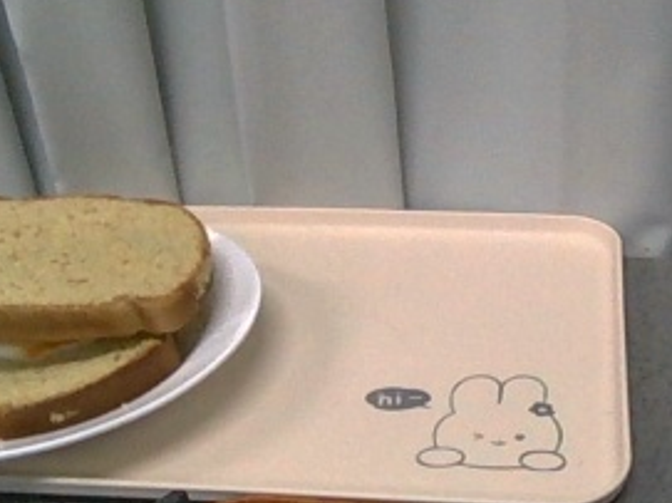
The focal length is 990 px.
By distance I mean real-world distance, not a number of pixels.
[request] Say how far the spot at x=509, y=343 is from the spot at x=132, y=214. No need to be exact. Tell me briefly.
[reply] Roughly 211 millimeters.
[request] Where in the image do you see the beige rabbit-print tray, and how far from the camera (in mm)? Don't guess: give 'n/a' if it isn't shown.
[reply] x=457, y=320, 551 millimeters
